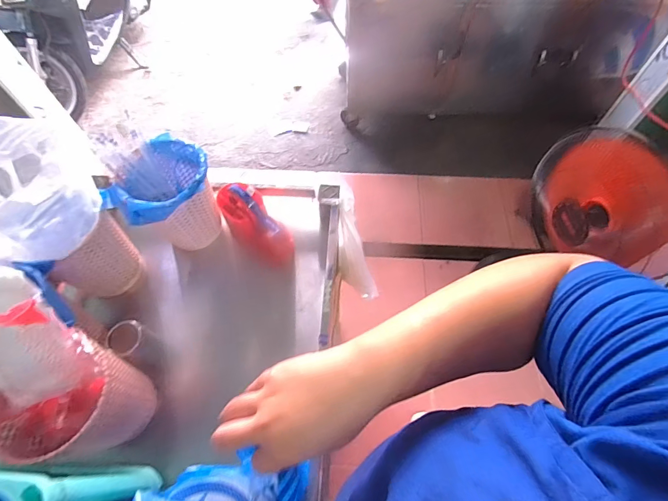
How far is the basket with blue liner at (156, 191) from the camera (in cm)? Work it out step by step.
Edge pixels: (130, 161), (220, 234)
Actual size ≈ 20.5 cm
Apparent size = √((220 − 130)² + (234 − 161)²) = 116 px
Focal length ≈ 360 px
Depth = focal length × actual size ÷ apparent size = 360 × 20.5 ÷ 116 = 63.6 cm
